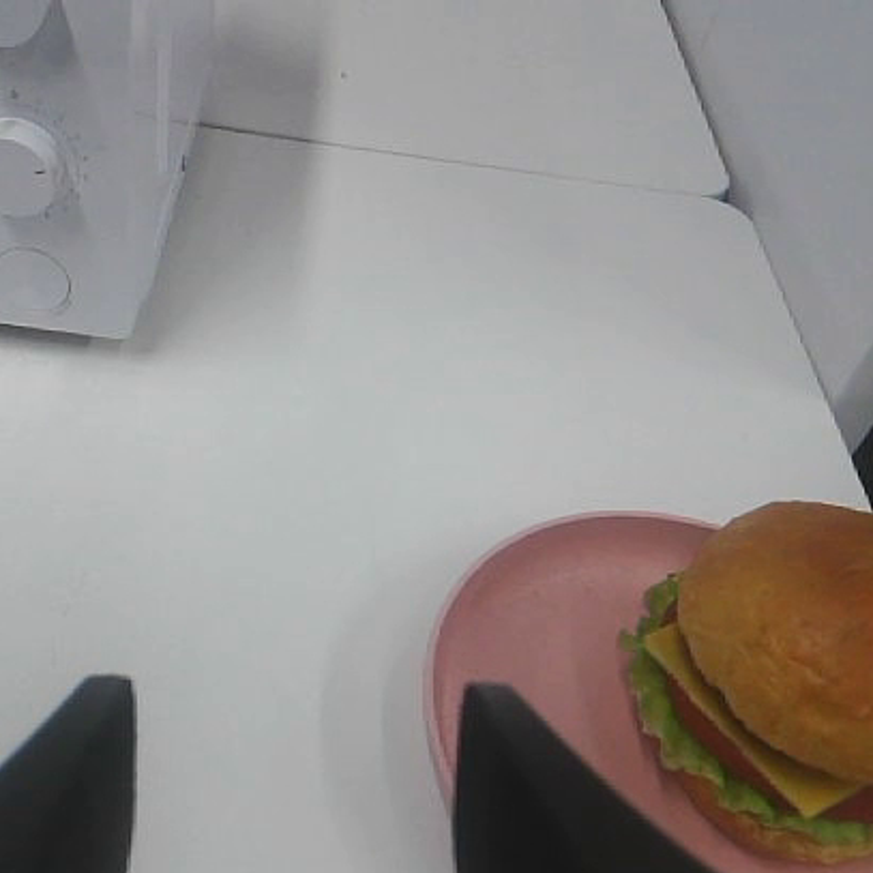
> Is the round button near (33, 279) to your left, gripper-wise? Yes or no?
yes
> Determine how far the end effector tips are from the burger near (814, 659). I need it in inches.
10.4 in
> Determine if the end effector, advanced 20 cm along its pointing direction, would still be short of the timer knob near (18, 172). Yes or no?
yes
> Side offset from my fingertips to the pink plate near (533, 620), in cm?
right 9.5 cm
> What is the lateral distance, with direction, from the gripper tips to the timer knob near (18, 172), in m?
left 0.110 m
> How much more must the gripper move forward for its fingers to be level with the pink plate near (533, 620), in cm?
27.6 cm
